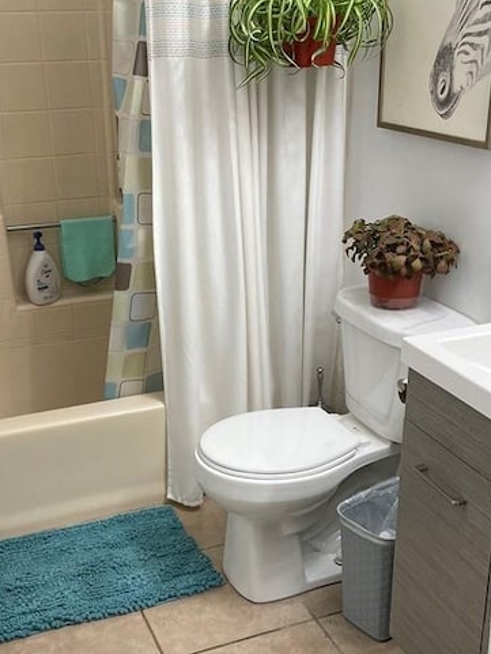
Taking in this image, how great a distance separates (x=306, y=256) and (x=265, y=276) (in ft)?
0.48

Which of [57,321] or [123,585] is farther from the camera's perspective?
[57,321]

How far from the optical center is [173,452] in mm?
2728

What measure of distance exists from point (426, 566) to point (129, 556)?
3.24 ft

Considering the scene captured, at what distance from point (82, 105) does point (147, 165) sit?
78cm

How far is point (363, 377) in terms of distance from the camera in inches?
90.9

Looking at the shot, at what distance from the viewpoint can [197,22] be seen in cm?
237

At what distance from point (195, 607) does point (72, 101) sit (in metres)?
1.83

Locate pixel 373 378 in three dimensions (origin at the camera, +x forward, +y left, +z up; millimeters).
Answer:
(2271, -333, -136)

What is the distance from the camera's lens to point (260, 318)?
2682mm

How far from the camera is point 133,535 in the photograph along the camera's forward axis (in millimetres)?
2588

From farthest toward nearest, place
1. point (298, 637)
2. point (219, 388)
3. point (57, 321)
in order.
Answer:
point (57, 321), point (219, 388), point (298, 637)

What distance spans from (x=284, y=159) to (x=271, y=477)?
0.97m

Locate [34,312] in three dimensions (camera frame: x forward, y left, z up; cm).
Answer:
(319, 78, 5)

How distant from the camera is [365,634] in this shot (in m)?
2.17

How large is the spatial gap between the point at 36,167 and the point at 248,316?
1.06 meters

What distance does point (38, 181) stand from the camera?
3.18 metres

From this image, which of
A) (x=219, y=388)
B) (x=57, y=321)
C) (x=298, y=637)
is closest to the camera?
(x=298, y=637)

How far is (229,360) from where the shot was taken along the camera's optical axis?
8.80ft

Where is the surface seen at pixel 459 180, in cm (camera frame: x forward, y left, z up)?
(222, -53, 37)

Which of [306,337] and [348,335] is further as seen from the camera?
[306,337]

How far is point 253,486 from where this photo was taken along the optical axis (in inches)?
84.0

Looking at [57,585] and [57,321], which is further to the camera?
[57,321]
